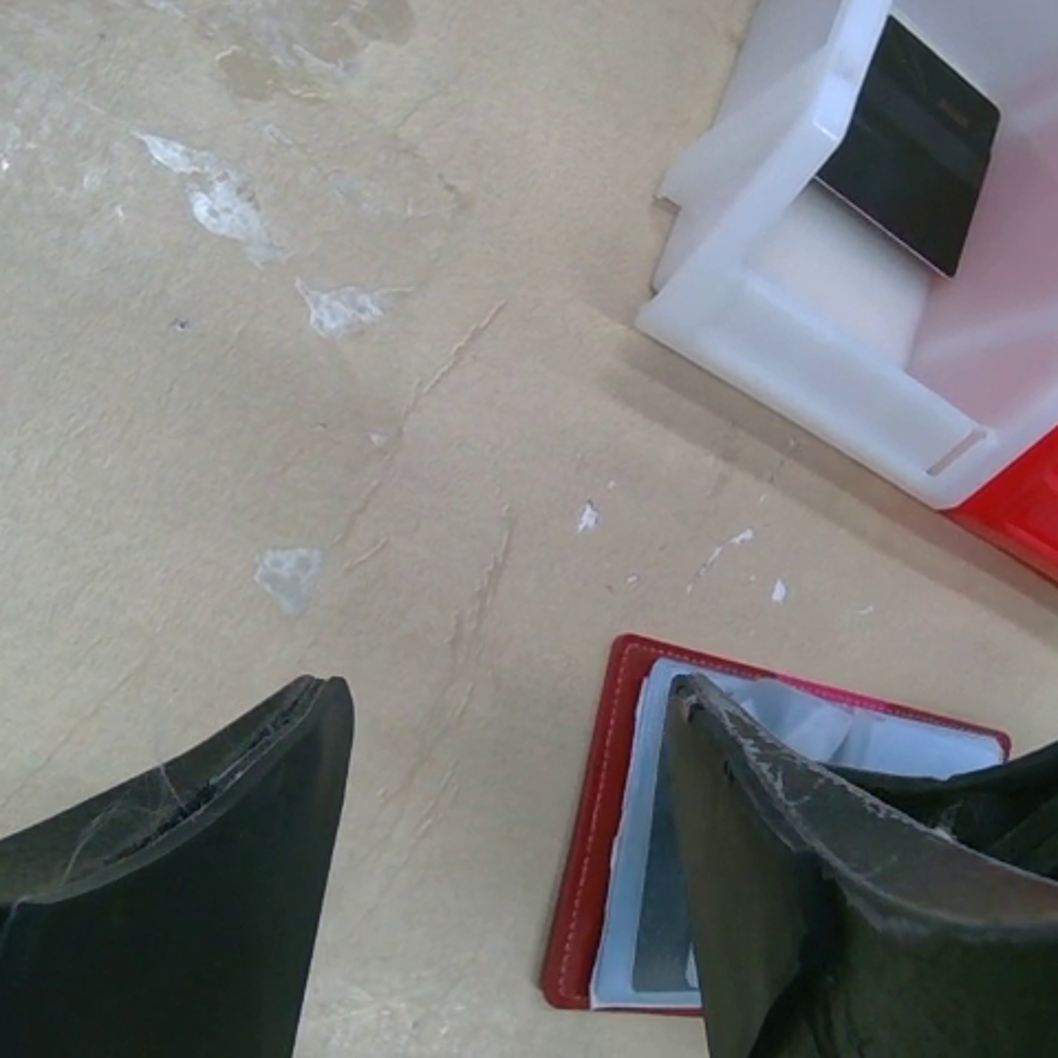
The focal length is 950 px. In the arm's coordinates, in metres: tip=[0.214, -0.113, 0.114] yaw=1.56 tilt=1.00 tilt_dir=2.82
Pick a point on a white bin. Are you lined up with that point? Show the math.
White bin: pixel (1017, 331)
Going straight down, the gripper lands at: (345, 670)
Offset right in the image ≈ 0.188 m
Offset up in the image ≈ 0.101 m
Image right, in the arm's axes = (cos(yaw), sin(yaw)) = (cos(1.56), sin(1.56)) = (0.011, 1.000)
Image up, in the arm's axes = (-sin(yaw), cos(yaw)) = (-1.000, 0.011)
Move = offset right · image right + offset up · image up = 0.188 · (0.011, 1.000) + 0.101 · (-1.000, 0.011) = (-0.099, 0.189) m
Goal = tip + move = (0.214, -0.113) + (-0.099, 0.189) = (0.115, 0.076) m
Length of the move = √((-0.099)² + 0.189²) = 0.213 m
Lined up (within 0.02 m)? 0.213 ≥ 0.02, so no
